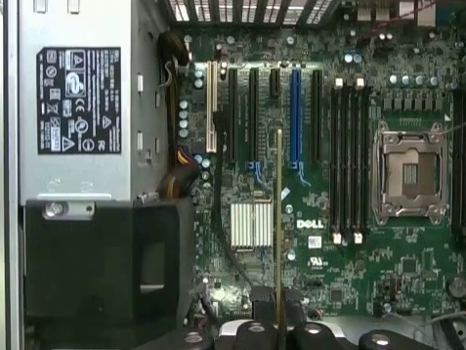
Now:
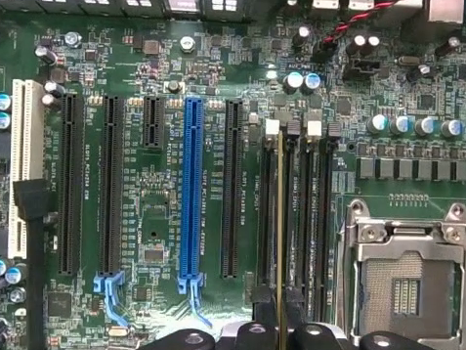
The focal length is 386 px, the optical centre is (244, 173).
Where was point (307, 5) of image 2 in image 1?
[353, 19]
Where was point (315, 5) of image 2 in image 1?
[358, 19]
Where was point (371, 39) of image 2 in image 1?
[388, 35]
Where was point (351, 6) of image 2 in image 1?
[377, 18]
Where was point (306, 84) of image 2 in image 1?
[354, 60]
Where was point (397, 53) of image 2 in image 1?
[402, 42]
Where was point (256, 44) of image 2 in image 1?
[326, 40]
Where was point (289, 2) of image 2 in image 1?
[344, 18]
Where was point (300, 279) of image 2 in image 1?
[353, 163]
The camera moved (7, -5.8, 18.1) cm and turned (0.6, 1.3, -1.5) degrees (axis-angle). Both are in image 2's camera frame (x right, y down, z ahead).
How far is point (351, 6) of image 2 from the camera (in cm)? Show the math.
In image 1: (377, 18)
Lens distortion: small
With the camera's turn undone = (377, 18) rotated by (-0.6, -1.3, 1.5) degrees = (371, 27)
Disparity in y = 27 − 6 = 21 px
Pixels from centre = 27 − 173 = -146 px
Depth = (focal length × move down − pixels from centre × move ahead) ÷ disparity = (386 × (-5.8) − (-146) × 18.1) ÷ 21 = (-2238.8 − (-2642.6)) ÷ 21 = 403.8 ÷ 21 = 19.2 cm
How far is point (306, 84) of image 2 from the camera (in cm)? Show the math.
In image 1: (354, 60)
Lens distortion: small
With the camera's turn undone = (354, 60) rotated by (-0.6, -1.3, 1.5) degrees = (347, 68)
Disparity in x = 347 − 306 = 41 px
Pixels from centre = 347 − 244 = 103 px
Depth = (focal length × move right − pixels from centre × move ahead) ÷ disparity = (386 × 7 − 103 × 18.1) ÷ 41 = (2702 − 1864.3) ÷ 41 = 837.7 ÷ 41 = 20.4 cm
